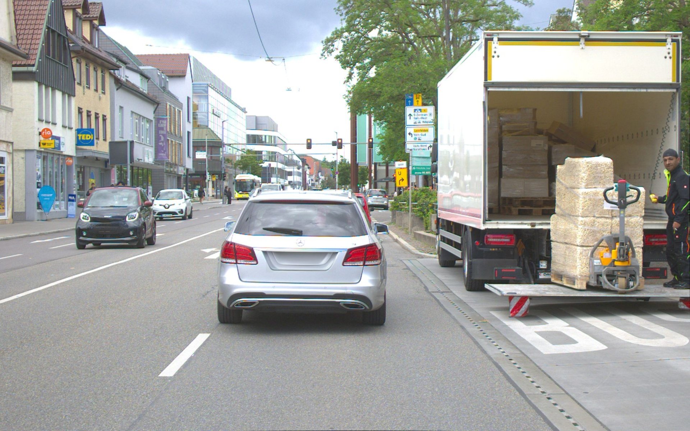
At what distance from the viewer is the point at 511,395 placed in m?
9.13

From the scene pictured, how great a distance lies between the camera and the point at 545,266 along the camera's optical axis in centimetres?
1632

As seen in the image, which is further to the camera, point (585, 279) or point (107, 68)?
point (107, 68)

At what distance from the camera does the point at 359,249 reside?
12.3 metres

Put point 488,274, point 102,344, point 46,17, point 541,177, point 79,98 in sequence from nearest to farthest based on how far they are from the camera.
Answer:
point 102,344, point 488,274, point 541,177, point 46,17, point 79,98

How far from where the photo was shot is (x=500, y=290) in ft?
50.4

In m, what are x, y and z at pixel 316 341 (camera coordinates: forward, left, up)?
(12.27, 0.27, -1.29)

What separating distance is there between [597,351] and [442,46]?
62.7m

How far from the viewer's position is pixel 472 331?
13.5 meters

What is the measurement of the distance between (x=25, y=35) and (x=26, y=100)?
4.84m

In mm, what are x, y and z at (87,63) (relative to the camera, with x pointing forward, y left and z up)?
(65132, 13504, 7787)

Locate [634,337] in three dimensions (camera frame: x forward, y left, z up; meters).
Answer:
(12.27, -2.91, -1.25)

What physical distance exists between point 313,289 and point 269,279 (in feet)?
1.47

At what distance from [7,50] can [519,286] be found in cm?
3685

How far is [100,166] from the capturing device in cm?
6792

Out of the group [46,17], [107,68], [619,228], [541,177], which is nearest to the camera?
[619,228]

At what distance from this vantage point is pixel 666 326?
13.1 metres

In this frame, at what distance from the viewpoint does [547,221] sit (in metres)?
17.1

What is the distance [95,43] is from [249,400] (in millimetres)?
59977

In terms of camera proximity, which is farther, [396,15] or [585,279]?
[396,15]

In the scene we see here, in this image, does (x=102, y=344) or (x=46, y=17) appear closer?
(x=102, y=344)

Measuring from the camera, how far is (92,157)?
214 feet

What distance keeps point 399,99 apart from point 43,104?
69.5 feet
